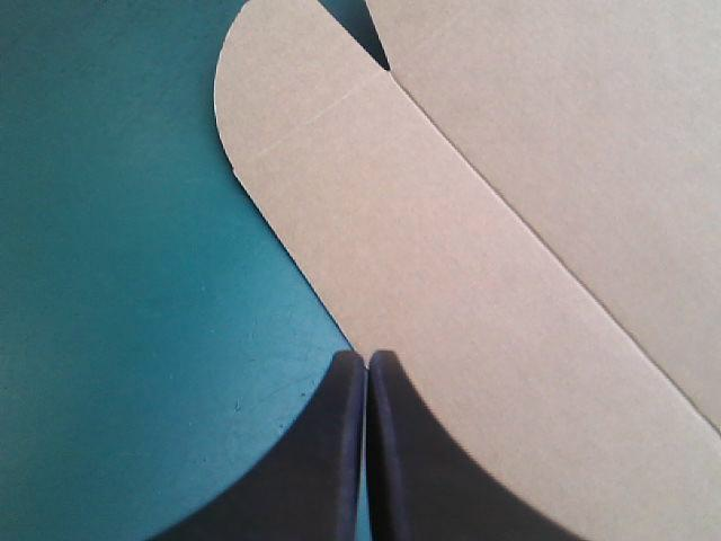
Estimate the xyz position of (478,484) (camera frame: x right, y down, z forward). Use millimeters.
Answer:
(15, 31, 72)

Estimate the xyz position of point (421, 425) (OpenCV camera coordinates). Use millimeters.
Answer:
(10, 28, 88)

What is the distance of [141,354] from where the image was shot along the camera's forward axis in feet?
0.811

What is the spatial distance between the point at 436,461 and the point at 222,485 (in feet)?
0.572

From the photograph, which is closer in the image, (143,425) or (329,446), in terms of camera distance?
(329,446)

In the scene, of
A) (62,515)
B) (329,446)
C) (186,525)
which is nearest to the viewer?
(186,525)

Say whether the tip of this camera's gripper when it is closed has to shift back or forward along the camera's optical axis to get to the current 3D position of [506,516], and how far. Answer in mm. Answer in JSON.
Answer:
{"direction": "back", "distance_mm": 58}

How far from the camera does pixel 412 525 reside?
62mm

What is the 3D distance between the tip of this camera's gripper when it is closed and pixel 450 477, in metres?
0.050

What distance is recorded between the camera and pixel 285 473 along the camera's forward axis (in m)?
0.074

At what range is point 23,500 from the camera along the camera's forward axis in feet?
0.717

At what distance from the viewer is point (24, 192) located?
11.00 inches

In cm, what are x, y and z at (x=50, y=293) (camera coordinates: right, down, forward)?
(-14.1, 2.3, 25.7)

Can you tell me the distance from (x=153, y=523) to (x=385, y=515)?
0.611ft

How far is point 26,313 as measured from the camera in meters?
0.252

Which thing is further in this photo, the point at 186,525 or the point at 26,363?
the point at 26,363

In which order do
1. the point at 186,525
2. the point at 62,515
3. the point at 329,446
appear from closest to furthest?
the point at 186,525, the point at 329,446, the point at 62,515

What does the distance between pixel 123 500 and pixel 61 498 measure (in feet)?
0.079

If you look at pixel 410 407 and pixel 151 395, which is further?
pixel 151 395

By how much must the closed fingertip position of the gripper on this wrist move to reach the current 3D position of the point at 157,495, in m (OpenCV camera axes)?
(-0.081, 0.067, 0.100)

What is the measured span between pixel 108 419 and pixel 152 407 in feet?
0.058

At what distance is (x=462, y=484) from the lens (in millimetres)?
72

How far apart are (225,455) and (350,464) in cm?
17.2

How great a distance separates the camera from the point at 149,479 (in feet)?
0.738

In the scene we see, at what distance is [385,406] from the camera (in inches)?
3.68

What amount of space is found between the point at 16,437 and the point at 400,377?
0.200m
